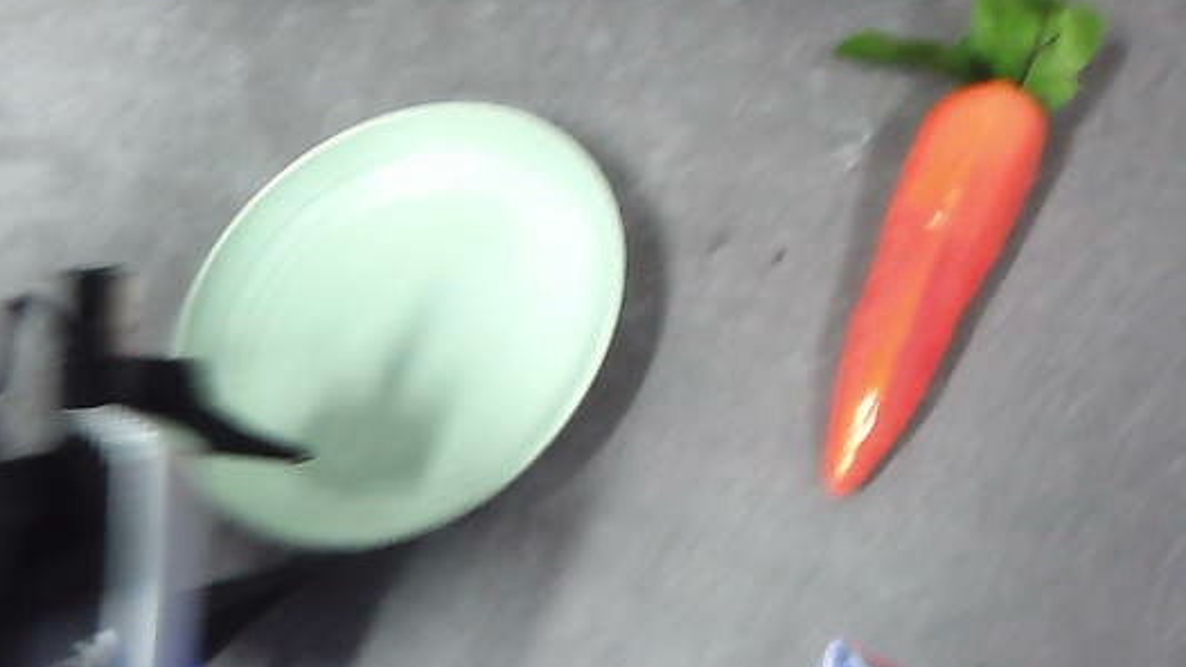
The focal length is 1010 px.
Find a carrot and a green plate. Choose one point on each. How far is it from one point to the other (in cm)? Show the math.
Carrot: pixel (972, 163), depth ≈ 32.5 cm
Green plate: pixel (402, 314), depth ≈ 43.4 cm
Offset across the image ≈ 19.3 cm
Depth offset = 43.4 − 32.5 = 10.9 cm
Total distance = √(offset across the image² + depth offset²) = √(19.3² + 10.9²) = 22.2 cm
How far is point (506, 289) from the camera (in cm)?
41.7
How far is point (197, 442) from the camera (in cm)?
35.1
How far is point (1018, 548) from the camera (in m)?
0.311
